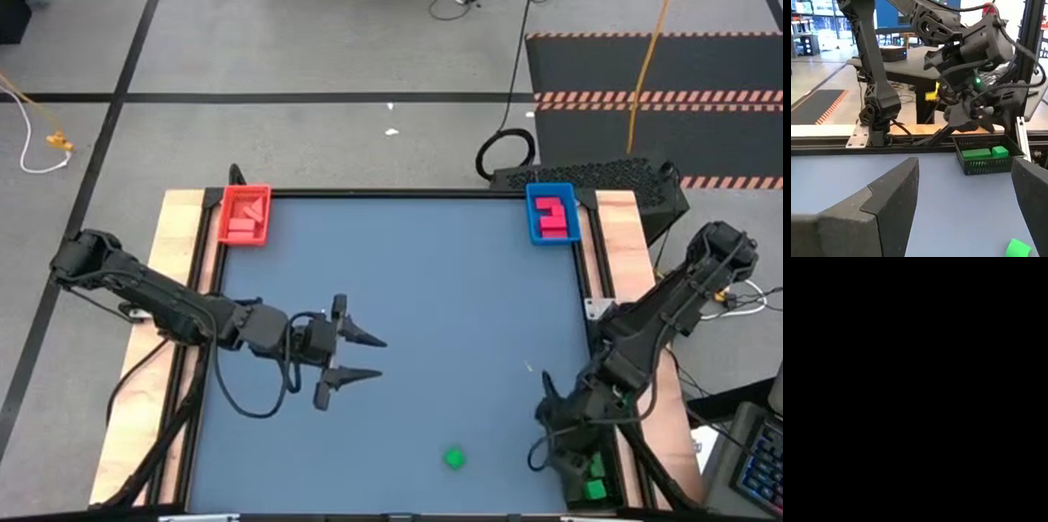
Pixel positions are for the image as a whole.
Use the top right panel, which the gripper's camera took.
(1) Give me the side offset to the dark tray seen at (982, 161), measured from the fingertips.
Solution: 7.4 cm right.
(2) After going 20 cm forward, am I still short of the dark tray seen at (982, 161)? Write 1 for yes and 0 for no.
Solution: 1
